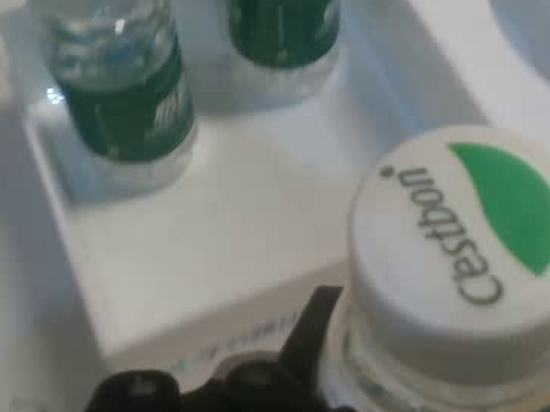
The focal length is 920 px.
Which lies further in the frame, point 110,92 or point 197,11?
point 197,11

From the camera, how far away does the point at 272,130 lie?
0.50 metres

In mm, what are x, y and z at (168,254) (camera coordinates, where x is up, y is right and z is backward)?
(-24, -53, -466)

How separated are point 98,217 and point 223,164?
7.1 centimetres

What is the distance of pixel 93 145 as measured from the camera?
449 mm

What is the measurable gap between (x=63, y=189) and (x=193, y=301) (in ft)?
0.29

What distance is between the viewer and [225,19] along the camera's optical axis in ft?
1.76

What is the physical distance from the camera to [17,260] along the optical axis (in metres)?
0.47

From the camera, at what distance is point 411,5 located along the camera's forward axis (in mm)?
456

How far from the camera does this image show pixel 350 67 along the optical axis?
52.1cm

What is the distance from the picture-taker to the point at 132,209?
478 mm

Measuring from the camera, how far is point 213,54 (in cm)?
53.1

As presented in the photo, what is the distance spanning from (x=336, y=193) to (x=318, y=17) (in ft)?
0.30

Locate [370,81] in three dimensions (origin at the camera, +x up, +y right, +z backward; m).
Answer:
(0.070, 0.054, -0.516)

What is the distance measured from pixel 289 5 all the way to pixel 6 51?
0.15 m
